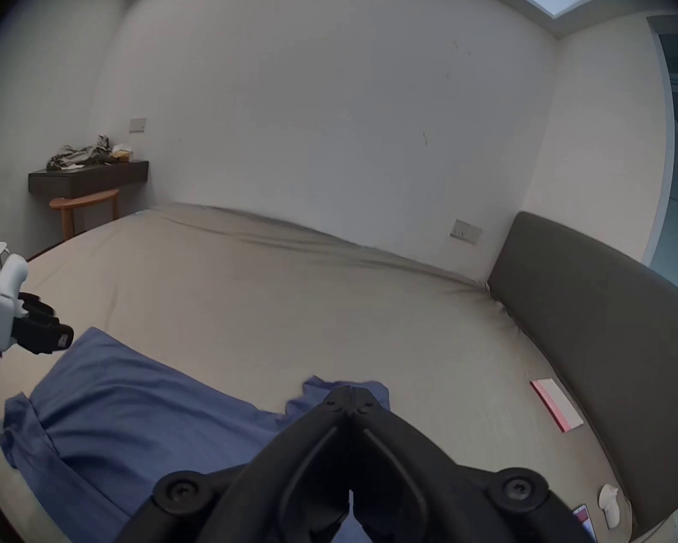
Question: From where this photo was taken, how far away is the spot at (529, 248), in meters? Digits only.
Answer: 0.965

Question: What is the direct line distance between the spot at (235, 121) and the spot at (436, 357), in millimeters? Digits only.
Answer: 1420

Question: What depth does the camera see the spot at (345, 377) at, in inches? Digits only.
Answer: 18.2

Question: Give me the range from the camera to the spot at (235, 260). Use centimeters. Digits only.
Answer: 79.6

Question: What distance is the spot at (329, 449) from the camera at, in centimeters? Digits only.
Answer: 7.0

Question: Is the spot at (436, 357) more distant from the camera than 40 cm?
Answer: yes

